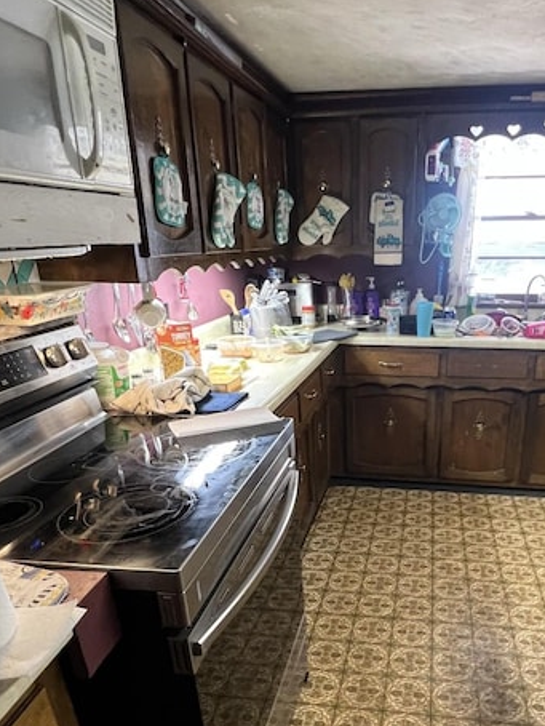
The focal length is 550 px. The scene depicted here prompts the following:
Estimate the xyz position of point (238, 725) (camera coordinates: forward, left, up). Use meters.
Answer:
(1.09, 0.08, -0.80)

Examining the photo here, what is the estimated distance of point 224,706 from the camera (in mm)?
1029

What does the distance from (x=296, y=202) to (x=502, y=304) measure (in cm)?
137

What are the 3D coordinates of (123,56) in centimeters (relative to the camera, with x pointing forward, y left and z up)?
(159, 34, 72)

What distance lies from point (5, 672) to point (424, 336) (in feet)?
8.98

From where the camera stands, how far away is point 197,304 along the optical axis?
2.86 meters

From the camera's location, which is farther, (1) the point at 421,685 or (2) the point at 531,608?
(2) the point at 531,608

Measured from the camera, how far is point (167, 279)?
102 inches

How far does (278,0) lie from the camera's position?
2.01m

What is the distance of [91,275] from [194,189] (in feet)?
1.61

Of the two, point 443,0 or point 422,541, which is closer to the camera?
point 443,0

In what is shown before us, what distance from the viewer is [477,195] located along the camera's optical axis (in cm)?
331

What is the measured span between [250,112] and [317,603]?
2.11 meters

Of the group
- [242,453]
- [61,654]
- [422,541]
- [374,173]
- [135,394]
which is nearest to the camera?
[61,654]

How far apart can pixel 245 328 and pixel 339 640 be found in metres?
1.71

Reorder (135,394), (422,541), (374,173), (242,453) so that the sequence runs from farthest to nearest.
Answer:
(374,173) → (422,541) → (135,394) → (242,453)

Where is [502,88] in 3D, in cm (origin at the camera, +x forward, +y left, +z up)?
(296, -120, 135)

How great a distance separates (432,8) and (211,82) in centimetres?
79

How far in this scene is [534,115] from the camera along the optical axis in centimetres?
298

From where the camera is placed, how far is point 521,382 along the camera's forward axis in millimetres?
2815

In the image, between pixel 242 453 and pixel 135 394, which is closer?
pixel 242 453

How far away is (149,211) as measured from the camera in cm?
166

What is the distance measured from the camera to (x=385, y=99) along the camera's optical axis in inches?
124
